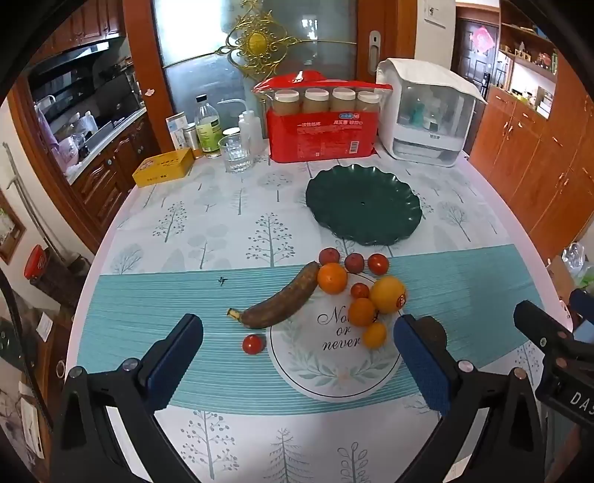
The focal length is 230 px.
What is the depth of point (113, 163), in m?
1.149
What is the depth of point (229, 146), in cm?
50.8
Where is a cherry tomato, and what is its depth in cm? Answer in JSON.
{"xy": [353, 262], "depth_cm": 34.2}
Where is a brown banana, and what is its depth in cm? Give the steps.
Position in the image: (285, 302)
Endpoints: (241, 323), (316, 280)
Span in the image = sqrt((316 - 241)**2 + (323 - 280)**2) = 86 px
Actual span ~ 12.2 cm
Distance from the camera = focal length * actual span / span in the image = 230 * 12.2 / 86 = 32.6 cm
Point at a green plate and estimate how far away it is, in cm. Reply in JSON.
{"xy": [366, 205], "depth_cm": 44.7}
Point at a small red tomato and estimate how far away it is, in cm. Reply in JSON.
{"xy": [378, 263], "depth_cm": 34.0}
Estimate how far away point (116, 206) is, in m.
1.229
